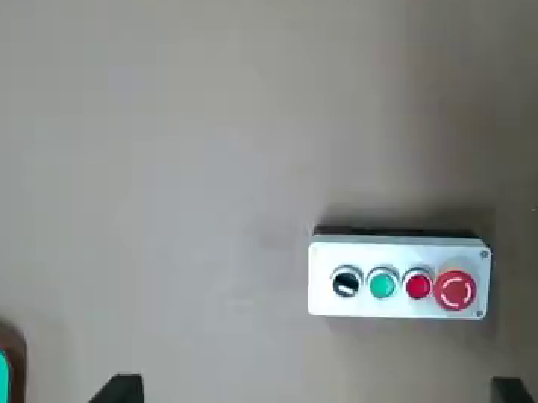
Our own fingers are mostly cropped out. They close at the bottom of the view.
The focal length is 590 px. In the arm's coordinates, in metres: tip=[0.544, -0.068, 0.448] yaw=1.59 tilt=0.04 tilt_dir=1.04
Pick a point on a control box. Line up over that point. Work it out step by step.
Control box: at (399, 276)
Going straight down, the gripper lands at: (336, 180)
Error right in the image ≈ 0.057 m
Error up in the image ≈ -0.081 m
Image right, in the arm's axes = (cos(yaw), sin(yaw)) = (cos(1.59), sin(1.59)) = (-0.019, 1.000)
Image up, in the arm's axes = (-sin(yaw), cos(yaw)) = (-1.000, -0.019)
Move = error right · image right + error up · image up = 0.057 · (-0.019, 1.000) + (-0.081) · (-1.000, -0.019) = (0.080, 0.059) m
Goal = tip + move = (0.544, -0.068) + (0.080, 0.059) = (0.624, -0.009) m
Distance to move = √(0.080² + 0.059²) = 0.099 m
Lined up already (within 0.02 m)? 0.099 ≥ 0.02, so no
